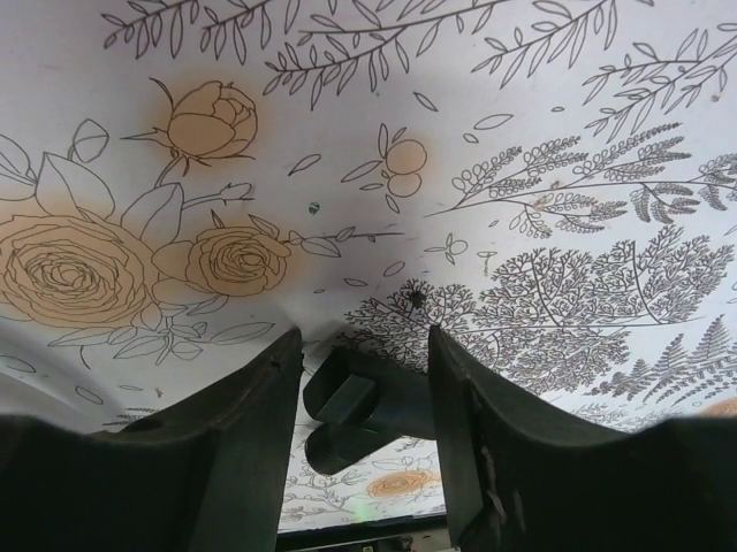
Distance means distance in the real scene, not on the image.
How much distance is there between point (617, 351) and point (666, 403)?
0.10 metres

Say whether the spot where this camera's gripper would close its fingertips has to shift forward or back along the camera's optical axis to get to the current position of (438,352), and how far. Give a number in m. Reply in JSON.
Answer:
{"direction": "back", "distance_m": 0.026}

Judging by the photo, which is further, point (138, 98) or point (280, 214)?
point (280, 214)

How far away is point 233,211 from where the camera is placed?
0.11 metres

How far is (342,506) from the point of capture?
28.1 cm

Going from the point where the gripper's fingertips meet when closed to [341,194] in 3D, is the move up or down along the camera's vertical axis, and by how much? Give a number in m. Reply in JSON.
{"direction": "up", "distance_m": 0.041}

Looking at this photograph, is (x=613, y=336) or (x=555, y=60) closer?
(x=555, y=60)

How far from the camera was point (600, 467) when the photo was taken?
43 mm

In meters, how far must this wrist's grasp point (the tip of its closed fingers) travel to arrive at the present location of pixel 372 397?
0.02

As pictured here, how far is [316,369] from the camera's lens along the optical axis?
166 millimetres

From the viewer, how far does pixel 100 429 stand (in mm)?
165

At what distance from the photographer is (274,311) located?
0.454ft

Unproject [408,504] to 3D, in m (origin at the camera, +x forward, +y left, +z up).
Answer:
(0.303, -0.026, -0.151)

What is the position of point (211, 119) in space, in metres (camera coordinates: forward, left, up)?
(0.093, 0.032, 0.033)

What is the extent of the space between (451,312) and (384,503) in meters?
0.19

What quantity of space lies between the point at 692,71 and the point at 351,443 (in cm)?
15.2

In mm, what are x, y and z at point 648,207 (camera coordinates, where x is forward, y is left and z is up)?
(139, -87, 23)

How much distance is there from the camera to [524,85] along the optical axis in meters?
0.10

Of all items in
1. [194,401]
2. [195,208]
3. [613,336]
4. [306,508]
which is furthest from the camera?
[306,508]

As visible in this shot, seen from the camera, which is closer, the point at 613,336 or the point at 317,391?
the point at 317,391

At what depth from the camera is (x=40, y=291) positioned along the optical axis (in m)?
0.12

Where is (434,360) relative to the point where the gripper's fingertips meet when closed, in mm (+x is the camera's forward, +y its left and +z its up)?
(-21, -20, -3)

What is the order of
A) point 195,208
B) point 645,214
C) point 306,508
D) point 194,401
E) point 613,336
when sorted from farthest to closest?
point 306,508 > point 613,336 > point 645,214 > point 195,208 > point 194,401

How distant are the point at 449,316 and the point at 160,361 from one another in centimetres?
9.7

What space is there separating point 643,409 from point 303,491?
0.20 m

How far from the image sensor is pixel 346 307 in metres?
0.14
